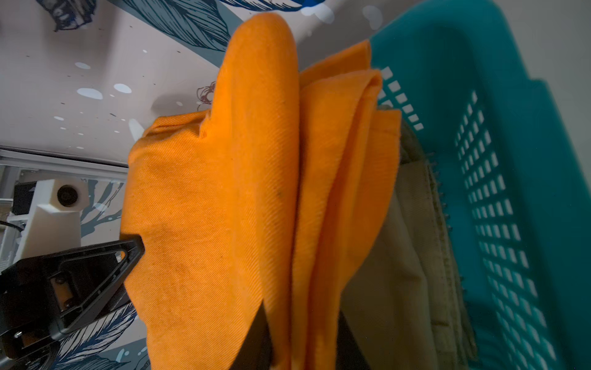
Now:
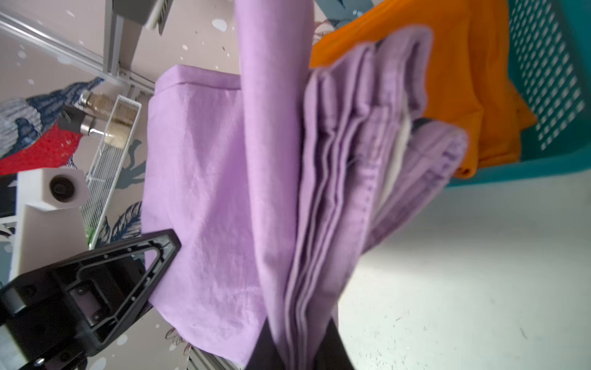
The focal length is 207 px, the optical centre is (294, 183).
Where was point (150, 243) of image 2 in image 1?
moved
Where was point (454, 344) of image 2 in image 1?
out of view
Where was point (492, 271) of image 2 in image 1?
out of view
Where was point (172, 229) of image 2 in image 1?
moved
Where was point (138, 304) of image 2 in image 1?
moved
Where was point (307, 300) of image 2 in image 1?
moved
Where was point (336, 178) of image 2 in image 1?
moved
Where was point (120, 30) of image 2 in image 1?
out of view
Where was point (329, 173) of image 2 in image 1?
moved
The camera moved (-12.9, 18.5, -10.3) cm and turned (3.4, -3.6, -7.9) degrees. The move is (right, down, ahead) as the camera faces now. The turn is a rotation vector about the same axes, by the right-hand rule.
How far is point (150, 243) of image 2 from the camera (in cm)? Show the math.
Same point in image 1: it moved, so can't triangulate
Depth by eye ≈ 14.4 cm
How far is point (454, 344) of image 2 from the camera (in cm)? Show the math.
Same point in image 1: out of view, so can't triangulate
Depth by eye ≈ 23.6 cm
